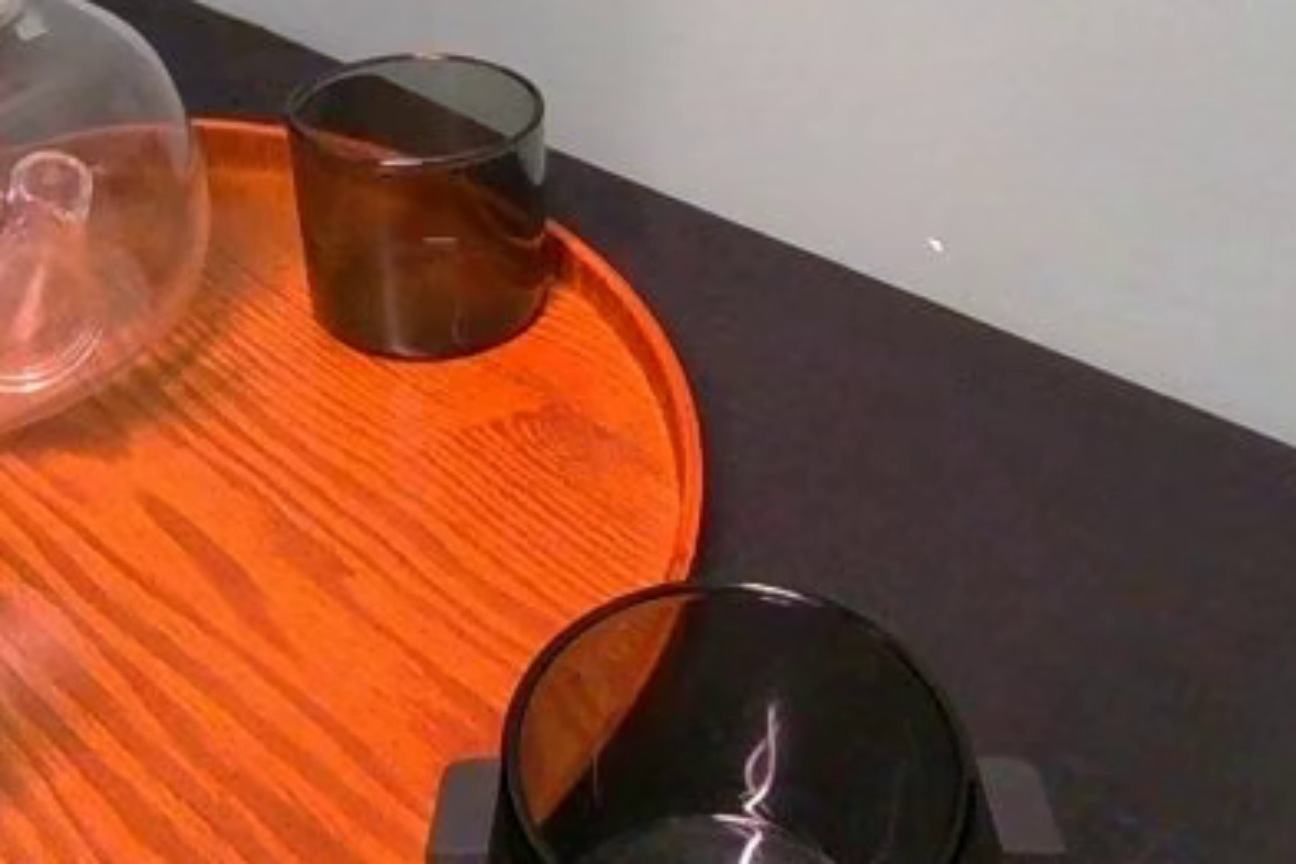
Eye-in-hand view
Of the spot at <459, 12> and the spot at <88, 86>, the spot at <88, 86> is higher.
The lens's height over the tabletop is 19.9 cm.
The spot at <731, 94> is 3.8 cm above the tabletop.
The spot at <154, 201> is 5.0 cm above the tabletop.
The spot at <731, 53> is 5.1 cm above the tabletop.
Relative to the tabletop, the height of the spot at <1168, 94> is 7.6 cm.
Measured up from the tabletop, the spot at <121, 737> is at 0.0 cm.
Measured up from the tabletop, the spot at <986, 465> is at 0.0 cm.
